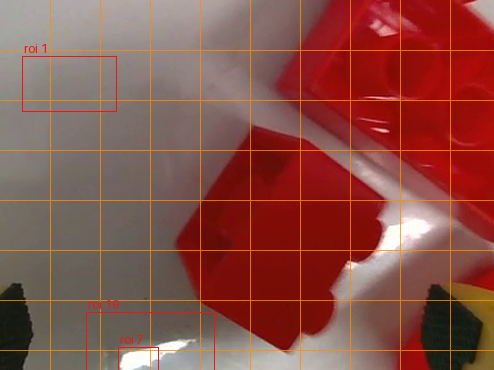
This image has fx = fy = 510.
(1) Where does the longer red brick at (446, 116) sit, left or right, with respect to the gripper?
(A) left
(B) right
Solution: B
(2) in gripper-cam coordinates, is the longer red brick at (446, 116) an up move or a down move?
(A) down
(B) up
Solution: B
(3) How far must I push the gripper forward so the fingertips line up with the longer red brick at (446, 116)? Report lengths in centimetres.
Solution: 1.9 centimetres
